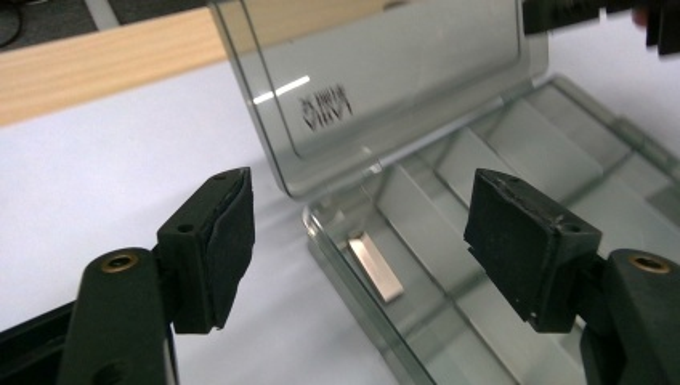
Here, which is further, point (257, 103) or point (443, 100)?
point (443, 100)

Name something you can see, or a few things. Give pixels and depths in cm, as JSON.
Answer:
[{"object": "lid", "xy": [377, 89], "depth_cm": 17.3}, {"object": "small pale strip", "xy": [374, 268], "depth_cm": 17.6}]

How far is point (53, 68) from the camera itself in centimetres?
25.2

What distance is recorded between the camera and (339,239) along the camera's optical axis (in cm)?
18.7

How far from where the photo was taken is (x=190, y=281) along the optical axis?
0.241 feet

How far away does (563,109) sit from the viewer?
218mm

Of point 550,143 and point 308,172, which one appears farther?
point 550,143

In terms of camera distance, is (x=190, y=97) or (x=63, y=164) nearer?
(x=63, y=164)

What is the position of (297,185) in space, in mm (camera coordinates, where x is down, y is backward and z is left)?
(-3, -162, 19)

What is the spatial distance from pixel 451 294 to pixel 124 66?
280 mm

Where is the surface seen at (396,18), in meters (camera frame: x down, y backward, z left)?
(-0.085, -0.170, -0.029)

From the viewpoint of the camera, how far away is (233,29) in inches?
5.15

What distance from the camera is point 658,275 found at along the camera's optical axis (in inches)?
2.52

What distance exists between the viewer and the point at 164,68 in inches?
10.54

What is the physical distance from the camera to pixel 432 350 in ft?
0.54

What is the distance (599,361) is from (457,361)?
11.0cm

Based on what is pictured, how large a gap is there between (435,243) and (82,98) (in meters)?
0.25

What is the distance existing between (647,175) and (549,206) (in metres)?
0.18
